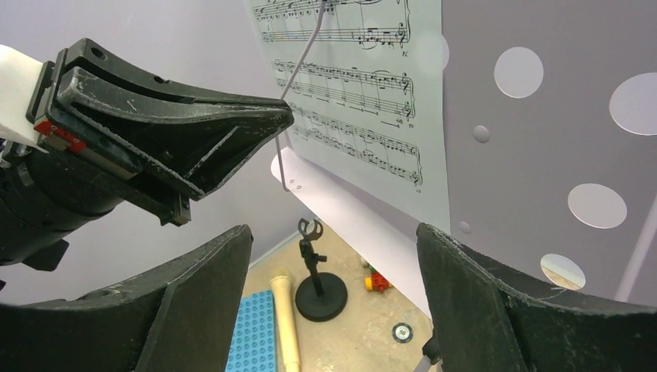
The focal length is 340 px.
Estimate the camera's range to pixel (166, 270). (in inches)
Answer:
roughly 3.6 inches
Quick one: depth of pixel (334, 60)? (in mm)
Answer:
roughly 226 millimetres
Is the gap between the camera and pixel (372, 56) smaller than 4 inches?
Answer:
no
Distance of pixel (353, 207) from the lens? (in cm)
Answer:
roughly 29.5 centimetres
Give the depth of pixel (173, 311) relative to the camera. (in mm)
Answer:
roughly 79 millimetres
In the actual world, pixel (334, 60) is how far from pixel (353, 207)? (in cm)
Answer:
roughly 12.5 centimetres
